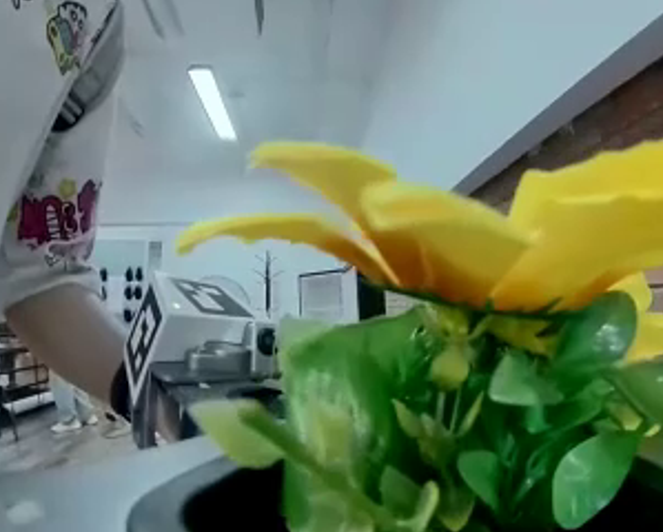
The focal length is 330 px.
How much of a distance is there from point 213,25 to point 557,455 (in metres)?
3.034

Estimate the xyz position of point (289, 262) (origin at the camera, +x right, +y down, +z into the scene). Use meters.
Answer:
(-0.493, -0.039, 4.034)

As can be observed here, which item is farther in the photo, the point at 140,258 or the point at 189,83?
the point at 140,258

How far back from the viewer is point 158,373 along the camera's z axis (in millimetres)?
178

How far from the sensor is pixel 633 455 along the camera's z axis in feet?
0.176

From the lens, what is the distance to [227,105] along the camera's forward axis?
120.18 inches

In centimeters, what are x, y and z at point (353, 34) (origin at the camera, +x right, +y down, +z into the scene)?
(8.2, -175.6, 229.8)

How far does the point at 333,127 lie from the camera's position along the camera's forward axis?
3642 millimetres

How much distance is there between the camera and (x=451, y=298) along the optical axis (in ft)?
0.260

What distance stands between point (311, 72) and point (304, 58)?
0.178 metres

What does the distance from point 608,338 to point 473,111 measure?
42.22 inches

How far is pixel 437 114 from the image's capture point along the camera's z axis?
48.97 inches

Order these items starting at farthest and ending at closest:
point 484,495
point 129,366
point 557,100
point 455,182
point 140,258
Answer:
point 140,258
point 455,182
point 557,100
point 129,366
point 484,495

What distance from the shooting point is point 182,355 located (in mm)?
200

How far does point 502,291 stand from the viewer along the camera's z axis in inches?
2.88

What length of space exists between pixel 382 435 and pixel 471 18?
1278 millimetres

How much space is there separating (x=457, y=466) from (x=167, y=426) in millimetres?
172

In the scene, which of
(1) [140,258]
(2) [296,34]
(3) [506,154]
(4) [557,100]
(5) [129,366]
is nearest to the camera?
(5) [129,366]

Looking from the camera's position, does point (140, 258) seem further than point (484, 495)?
Yes

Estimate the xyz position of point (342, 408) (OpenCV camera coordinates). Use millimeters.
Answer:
(2, 35, 80)

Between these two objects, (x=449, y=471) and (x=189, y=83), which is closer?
(x=449, y=471)

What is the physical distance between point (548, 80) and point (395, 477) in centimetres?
80.5

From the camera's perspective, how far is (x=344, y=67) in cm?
267.9
